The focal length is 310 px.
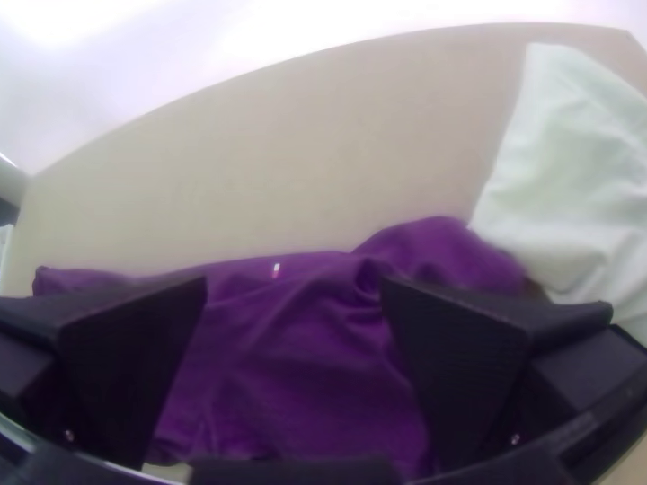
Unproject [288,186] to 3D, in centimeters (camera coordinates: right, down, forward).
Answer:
(-2.8, -4.6, 25.1)

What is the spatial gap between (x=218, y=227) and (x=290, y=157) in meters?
0.088

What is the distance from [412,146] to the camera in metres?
0.229

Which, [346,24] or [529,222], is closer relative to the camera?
[529,222]

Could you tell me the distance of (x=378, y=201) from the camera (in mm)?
224

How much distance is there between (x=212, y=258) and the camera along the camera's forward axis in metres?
0.250

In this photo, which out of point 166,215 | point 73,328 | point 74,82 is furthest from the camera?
point 74,82

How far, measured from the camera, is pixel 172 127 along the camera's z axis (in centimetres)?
33.1

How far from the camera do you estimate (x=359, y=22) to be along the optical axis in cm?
35.2

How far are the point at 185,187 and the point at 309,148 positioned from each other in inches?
5.29

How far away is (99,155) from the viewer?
380 mm

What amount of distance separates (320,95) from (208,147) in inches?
5.02

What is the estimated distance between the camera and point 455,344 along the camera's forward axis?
0.067m

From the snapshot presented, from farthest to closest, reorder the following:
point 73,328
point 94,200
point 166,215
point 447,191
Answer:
point 94,200
point 166,215
point 447,191
point 73,328

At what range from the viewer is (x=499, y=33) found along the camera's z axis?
9.31 inches

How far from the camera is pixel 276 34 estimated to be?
0.372m

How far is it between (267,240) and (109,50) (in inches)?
17.95

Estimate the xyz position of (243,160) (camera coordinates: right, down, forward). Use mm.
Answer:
(-74, -77, 276)

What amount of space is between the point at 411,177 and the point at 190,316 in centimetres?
18.4

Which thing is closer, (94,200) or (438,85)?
(438,85)

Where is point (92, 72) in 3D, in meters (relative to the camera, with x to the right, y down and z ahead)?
(-0.423, -0.302, 0.382)

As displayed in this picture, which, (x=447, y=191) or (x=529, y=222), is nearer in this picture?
(x=529, y=222)

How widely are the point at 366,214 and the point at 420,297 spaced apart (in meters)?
0.146
